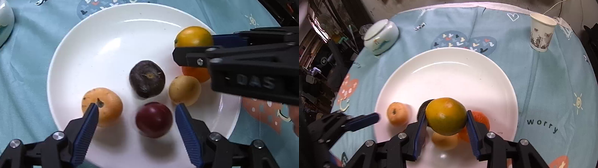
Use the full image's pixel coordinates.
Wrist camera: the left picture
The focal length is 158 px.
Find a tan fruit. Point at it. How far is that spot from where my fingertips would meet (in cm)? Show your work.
Where the fingertips would meet: pixel (136, 106), depth ≈ 13.1 cm
Tan fruit: pixel (104, 106), depth ≈ 15.5 cm
Forward = object depth − fingertip depth = 15.5 − 13.1 = 2.4 cm
Right of the fingertips ≈ -3.2 cm
Down from the fingertips ≈ 0.8 cm
Total distance = √(forward² + right² + down²) = √(2.4² + (-3.2)² + 0.8²) = 4.1 cm
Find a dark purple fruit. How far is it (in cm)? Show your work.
Position in the image: (147, 78)
Edge pixels: (136, 64), (157, 94)
Size in the image = √((157 − 136)² + (94 − 64)²) = 37 px
Real size ≈ 4.4 cm
Distance from the camera = focal length × real size / size in the image = 158 × 4.4 / 37 = 18.8 cm
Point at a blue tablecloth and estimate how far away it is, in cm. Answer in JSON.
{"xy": [16, 61], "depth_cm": 21.0}
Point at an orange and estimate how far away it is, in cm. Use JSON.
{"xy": [195, 73], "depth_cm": 17.8}
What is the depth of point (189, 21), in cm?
24.2
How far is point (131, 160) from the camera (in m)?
0.14
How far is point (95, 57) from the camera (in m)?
0.22
